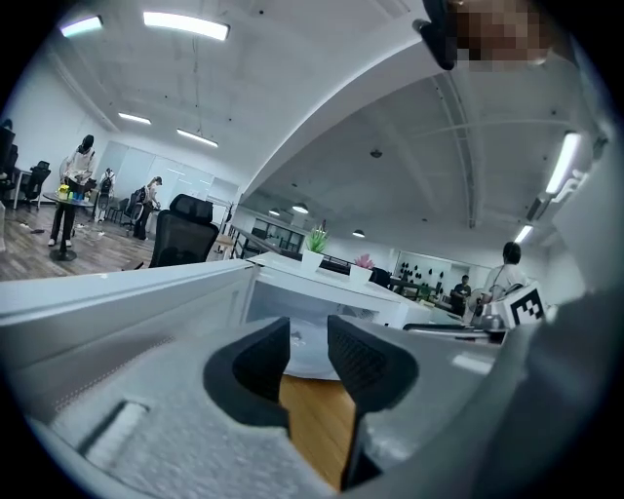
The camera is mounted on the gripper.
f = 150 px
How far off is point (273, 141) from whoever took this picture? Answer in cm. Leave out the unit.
303.5
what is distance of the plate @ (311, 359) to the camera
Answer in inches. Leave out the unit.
12.5
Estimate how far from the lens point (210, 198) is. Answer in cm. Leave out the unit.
368.5
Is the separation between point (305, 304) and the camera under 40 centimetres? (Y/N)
N
